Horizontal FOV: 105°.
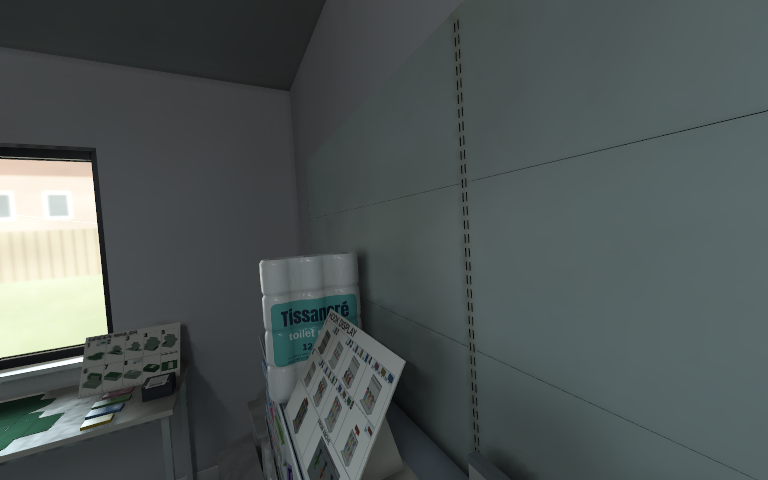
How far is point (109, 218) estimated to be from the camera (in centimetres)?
168.6

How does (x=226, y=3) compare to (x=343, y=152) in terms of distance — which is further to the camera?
(x=226, y=3)

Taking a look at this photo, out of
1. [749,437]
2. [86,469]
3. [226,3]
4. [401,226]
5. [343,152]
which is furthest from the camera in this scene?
[86,469]

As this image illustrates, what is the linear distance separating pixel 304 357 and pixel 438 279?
0.517 meters

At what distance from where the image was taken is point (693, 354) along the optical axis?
28.3cm

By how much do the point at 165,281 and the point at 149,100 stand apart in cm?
108.7

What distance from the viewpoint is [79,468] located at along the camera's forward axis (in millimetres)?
1634

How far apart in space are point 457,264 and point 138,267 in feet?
6.497

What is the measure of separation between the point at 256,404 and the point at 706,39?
7.607 feet

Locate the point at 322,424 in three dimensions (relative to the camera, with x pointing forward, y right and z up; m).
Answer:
(0.626, -0.130, -0.390)

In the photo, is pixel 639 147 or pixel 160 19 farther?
pixel 160 19

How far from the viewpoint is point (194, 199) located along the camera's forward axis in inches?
73.73

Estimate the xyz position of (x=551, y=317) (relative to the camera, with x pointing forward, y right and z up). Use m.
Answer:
(0.408, 0.231, -0.107)

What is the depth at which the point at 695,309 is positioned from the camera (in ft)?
0.915

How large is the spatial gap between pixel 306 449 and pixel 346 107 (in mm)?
1129

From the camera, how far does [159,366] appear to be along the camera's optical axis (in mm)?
1639

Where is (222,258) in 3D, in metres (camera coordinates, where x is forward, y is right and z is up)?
(1.946, -1.061, -0.122)

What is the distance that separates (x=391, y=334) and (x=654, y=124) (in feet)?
2.333

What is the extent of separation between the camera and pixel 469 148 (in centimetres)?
52.3

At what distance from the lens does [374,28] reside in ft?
3.072

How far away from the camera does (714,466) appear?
10.86 inches

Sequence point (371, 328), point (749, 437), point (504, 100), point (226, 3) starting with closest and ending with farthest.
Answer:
1. point (749, 437)
2. point (504, 100)
3. point (371, 328)
4. point (226, 3)
